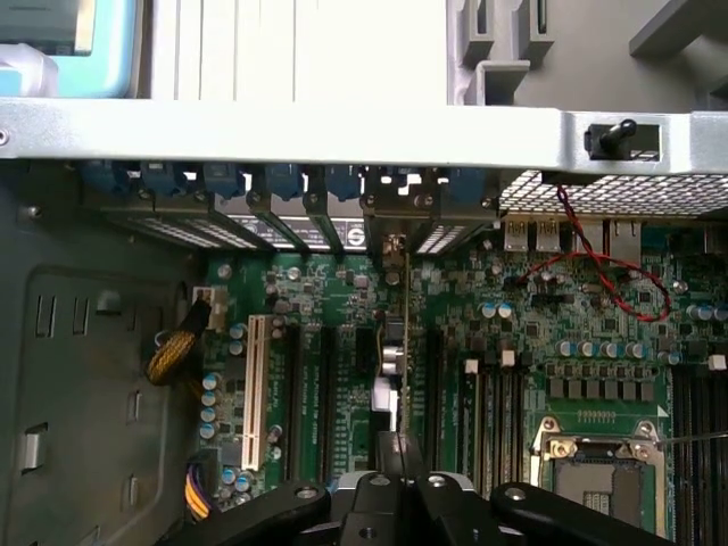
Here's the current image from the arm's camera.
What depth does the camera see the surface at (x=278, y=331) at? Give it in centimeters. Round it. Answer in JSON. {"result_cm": 26}
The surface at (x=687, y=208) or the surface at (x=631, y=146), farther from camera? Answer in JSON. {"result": "surface at (x=687, y=208)"}
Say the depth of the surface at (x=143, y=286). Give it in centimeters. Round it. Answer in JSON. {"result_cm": 21}
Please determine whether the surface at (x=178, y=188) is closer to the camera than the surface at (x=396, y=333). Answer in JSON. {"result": true}
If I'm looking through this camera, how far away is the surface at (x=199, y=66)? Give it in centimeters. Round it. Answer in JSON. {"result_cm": 30}
